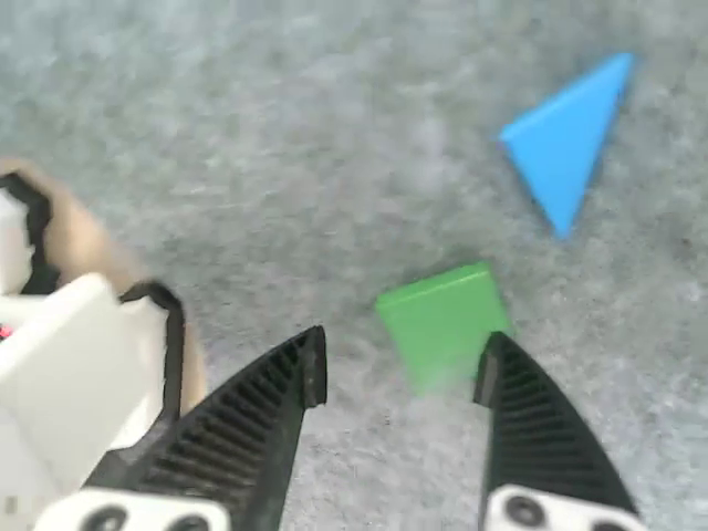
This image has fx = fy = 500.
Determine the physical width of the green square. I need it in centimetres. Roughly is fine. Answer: 4 centimetres
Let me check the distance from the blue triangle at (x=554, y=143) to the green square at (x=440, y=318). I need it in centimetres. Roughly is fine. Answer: 6 centimetres
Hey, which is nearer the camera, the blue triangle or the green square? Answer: The blue triangle
